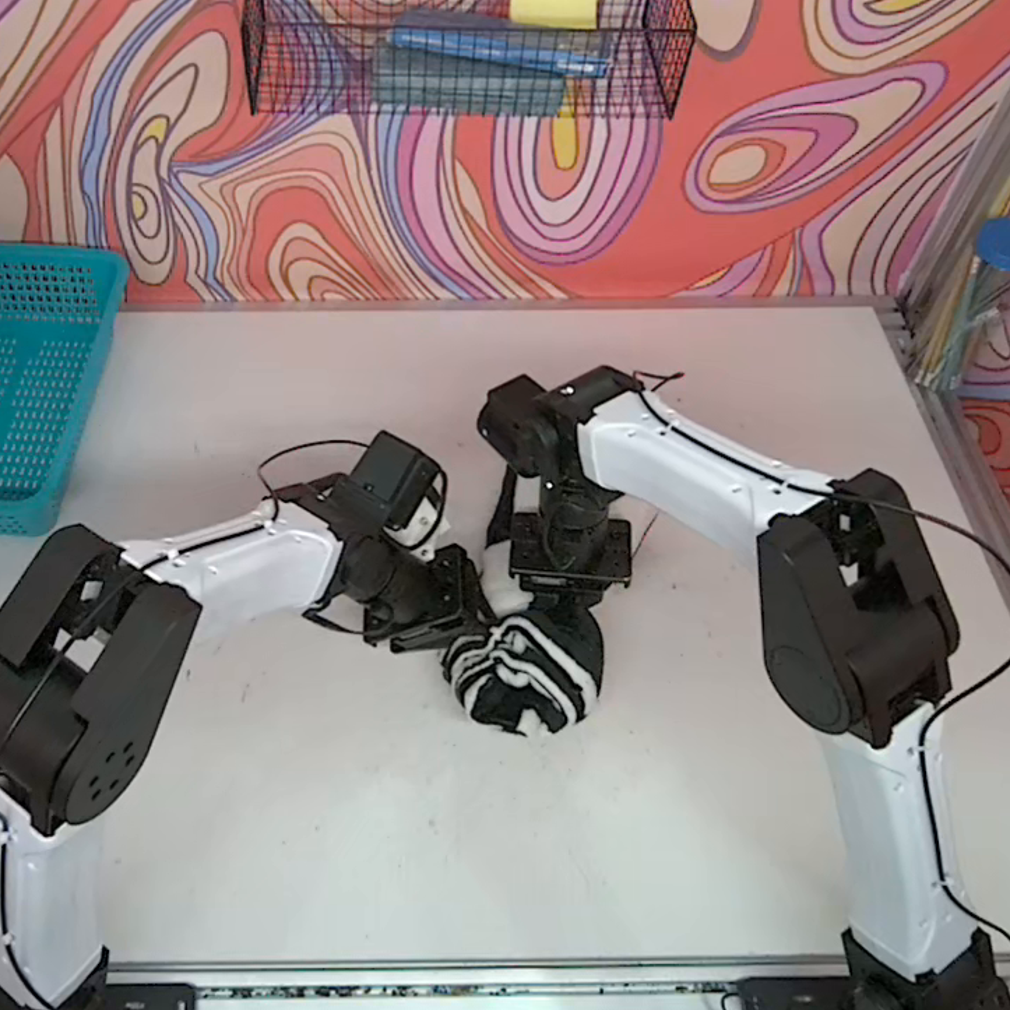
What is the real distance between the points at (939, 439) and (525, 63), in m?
0.636
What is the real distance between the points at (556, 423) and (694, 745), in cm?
35.9
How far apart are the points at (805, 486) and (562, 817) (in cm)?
41.5
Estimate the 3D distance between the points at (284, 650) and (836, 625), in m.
0.530
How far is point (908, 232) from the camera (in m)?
1.200
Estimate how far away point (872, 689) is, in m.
0.562
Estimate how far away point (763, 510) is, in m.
0.586
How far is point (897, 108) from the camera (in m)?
1.063
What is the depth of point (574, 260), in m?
1.221
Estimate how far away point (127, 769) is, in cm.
53.1
